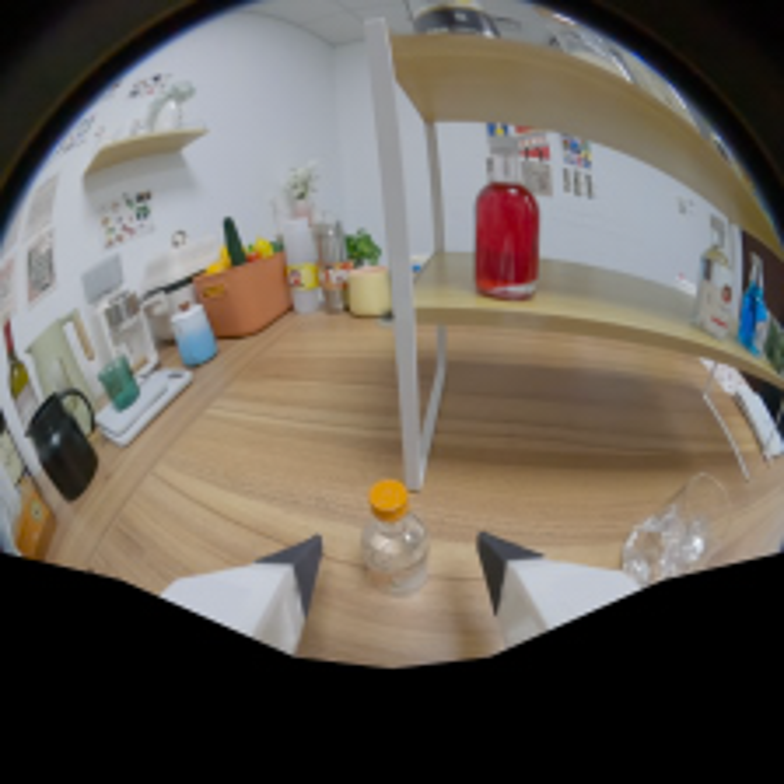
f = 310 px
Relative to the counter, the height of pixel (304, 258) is 0.129 meters.
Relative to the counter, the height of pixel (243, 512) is 0.000 meters.
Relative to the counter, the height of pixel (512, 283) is 0.170 meters.
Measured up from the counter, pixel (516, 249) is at 0.190 meters.
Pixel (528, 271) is 0.177 meters above the counter.
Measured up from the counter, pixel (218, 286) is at 0.125 meters.
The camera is 0.211 meters above the counter.
